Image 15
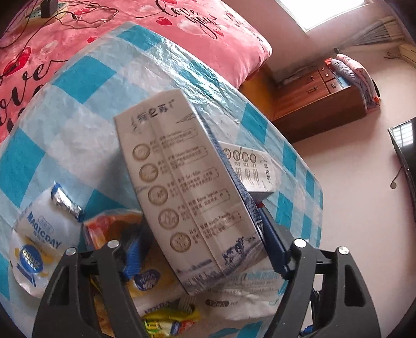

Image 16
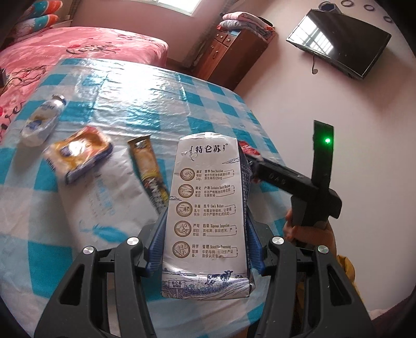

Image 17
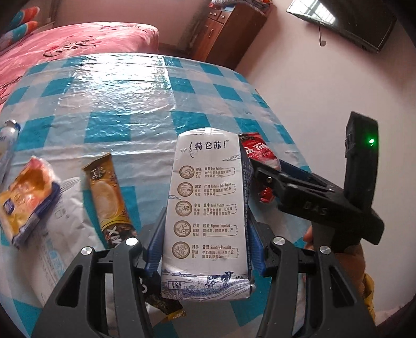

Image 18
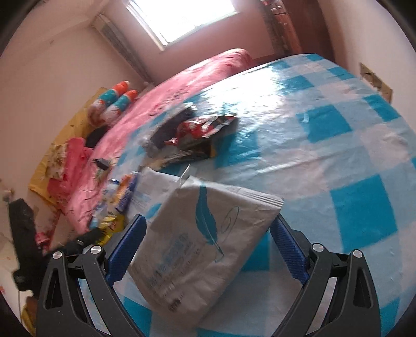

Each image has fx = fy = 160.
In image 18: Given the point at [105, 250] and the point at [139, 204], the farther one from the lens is the point at [139, 204].
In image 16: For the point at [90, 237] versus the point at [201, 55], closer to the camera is the point at [90, 237].
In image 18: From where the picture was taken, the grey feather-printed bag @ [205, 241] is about 0.102 metres away.
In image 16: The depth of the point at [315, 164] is 0.158 metres.
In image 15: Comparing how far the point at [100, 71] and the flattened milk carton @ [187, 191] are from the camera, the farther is the point at [100, 71].
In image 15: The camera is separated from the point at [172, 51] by 0.188 metres.
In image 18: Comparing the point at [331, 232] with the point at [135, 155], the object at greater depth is the point at [135, 155].
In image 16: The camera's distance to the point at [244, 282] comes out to 0.075 metres.
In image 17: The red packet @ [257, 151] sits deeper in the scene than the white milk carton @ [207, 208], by 0.089 metres.
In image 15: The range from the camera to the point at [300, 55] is 1.514 metres.
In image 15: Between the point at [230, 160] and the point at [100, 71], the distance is 0.172 metres.
